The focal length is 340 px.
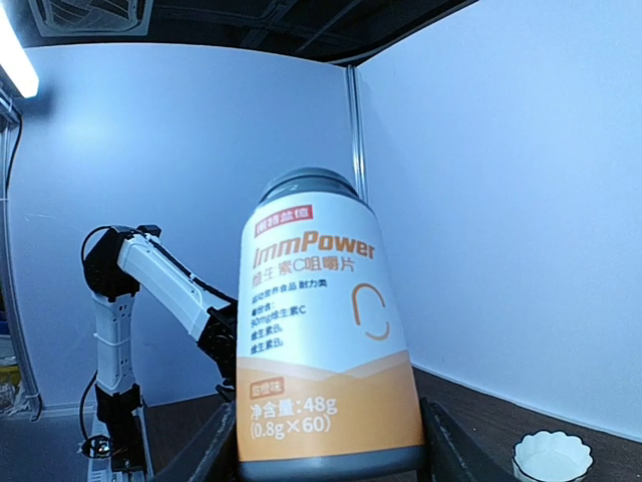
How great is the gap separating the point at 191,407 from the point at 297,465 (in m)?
0.802

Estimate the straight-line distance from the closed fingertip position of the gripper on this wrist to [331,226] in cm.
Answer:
5.9

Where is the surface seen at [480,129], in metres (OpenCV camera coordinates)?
(0.356, -0.251, 0.700)

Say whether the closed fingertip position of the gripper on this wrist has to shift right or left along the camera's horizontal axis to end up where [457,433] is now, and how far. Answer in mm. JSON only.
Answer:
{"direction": "right", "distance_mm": 31}

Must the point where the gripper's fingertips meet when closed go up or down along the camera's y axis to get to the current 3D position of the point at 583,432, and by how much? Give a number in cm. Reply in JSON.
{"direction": "down", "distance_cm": 31.7}

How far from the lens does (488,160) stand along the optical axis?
695mm

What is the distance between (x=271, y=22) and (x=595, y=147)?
3.271 metres

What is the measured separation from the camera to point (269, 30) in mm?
3009

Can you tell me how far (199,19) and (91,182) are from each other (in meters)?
2.835

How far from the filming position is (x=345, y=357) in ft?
0.249

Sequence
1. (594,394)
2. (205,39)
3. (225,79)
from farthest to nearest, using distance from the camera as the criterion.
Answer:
(205,39), (225,79), (594,394)

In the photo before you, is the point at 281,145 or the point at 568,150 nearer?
the point at 568,150

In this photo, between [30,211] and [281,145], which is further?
[281,145]

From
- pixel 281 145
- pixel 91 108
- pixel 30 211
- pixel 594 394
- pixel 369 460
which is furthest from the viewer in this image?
pixel 281 145

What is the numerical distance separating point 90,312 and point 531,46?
1163mm

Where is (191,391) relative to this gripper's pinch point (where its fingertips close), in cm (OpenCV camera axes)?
(-36.2, 35.3, 70.9)

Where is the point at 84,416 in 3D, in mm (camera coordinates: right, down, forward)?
(-575, 423, 593)

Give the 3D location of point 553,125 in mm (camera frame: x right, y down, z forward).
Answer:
(452, -226, 547)

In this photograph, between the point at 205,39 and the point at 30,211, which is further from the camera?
the point at 205,39

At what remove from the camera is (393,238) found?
984 millimetres

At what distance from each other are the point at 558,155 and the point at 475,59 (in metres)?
0.306

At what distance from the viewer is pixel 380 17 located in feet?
9.777

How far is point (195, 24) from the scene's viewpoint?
8.624 ft

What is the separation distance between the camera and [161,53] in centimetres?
73.3

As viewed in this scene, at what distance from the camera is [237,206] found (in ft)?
2.867

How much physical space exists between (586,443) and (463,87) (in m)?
0.811

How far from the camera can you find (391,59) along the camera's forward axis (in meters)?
0.919
